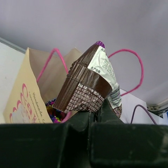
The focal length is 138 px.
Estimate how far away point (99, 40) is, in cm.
50.7
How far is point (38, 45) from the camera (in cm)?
55.1
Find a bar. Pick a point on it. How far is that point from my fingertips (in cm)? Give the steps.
Where the fingertips would meet: pixel (99, 100), depth ≈ 14.9 cm
Bar: pixel (88, 84), depth ≈ 10.1 cm
Ahead = object depth - fingertip depth = 10.1 - 14.9 = -4.8 cm
Right of the fingertips ≈ -0.6 cm
Down from the fingertips ≈ -1.8 cm
Total distance = √(ahead² + right² + down²) = √((-4.8)² + (-0.6)² + (-1.8)²) = 5.2 cm
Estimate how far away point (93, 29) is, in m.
0.479
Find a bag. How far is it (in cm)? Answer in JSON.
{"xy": [24, 101], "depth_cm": 24.2}
